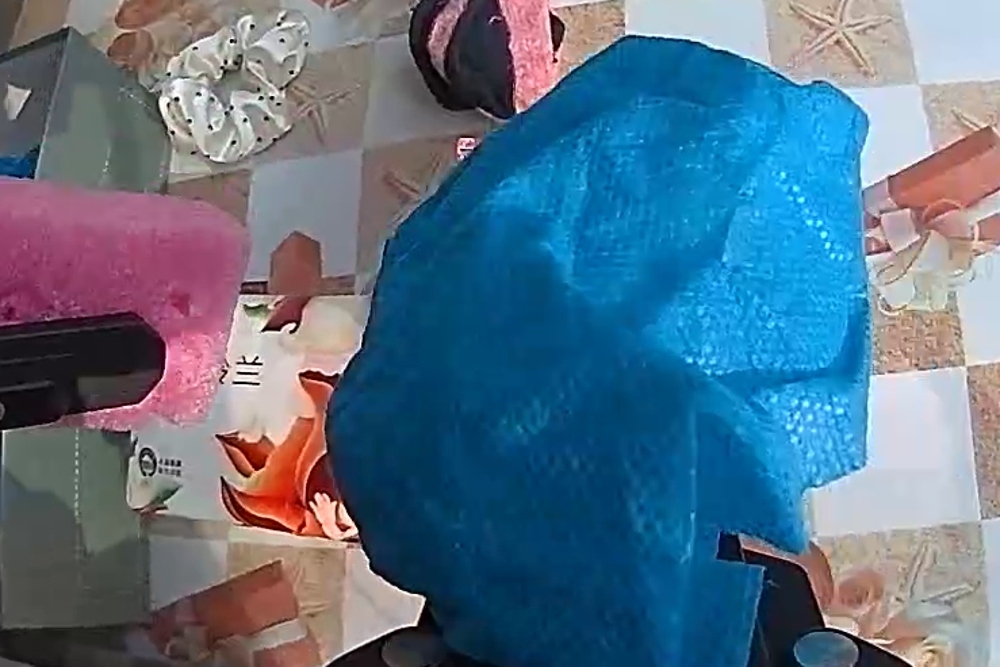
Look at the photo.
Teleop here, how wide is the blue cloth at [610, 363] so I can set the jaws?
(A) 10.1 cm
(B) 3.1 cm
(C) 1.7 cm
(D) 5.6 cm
(D)
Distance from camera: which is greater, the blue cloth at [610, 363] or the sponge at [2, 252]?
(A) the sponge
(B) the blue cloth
(A)
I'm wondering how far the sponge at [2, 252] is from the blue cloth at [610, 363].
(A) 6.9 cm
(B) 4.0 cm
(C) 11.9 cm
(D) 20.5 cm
(C)
